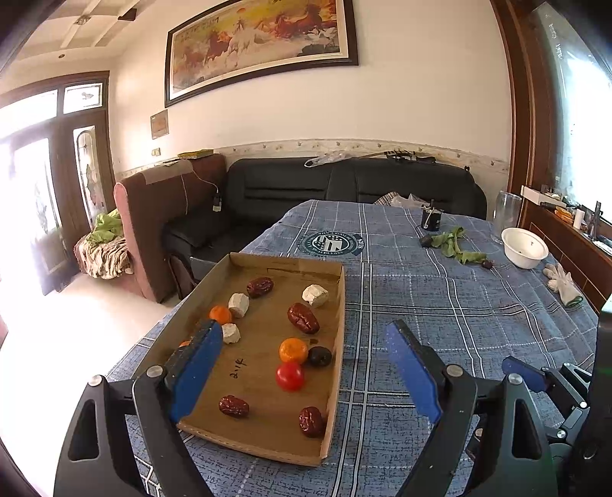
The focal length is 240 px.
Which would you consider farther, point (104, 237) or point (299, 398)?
point (104, 237)

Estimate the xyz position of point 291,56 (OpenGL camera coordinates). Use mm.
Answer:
(-99, 1521, -1289)

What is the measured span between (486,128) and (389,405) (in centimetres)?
188.3

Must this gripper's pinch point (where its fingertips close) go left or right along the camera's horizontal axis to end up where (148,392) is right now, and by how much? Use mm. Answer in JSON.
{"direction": "left", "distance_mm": 54}

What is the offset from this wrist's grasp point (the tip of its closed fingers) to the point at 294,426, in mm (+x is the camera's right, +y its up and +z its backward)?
(-10, -127, -52)

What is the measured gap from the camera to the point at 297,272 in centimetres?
40.4

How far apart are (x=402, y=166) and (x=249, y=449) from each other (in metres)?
1.561

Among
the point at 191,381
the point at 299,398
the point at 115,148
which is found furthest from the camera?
the point at 115,148

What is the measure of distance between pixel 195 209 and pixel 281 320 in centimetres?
152.5

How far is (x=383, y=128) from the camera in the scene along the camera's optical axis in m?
1.416

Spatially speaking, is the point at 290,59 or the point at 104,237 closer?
the point at 290,59

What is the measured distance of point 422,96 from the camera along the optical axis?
1205 millimetres

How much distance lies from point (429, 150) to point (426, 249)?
49.97 inches

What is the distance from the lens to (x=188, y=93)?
1.633m

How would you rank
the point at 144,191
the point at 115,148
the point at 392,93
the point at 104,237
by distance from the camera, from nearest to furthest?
the point at 144,191, the point at 392,93, the point at 104,237, the point at 115,148

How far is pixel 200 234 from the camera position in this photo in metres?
1.377

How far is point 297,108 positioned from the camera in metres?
1.521

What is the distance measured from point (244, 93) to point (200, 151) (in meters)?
0.607

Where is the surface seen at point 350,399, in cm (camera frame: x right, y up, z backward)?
(4.8, -14.9, -21.2)

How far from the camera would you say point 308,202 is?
788 millimetres

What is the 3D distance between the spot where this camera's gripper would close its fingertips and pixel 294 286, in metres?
0.253

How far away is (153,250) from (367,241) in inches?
54.91

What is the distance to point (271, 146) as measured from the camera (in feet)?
5.615

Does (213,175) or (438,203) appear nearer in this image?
(438,203)

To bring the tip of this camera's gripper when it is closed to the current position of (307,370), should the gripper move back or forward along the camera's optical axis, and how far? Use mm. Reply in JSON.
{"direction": "forward", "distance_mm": 111}

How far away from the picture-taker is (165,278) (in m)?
1.473

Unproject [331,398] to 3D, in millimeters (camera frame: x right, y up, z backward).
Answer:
(26, -135, -196)
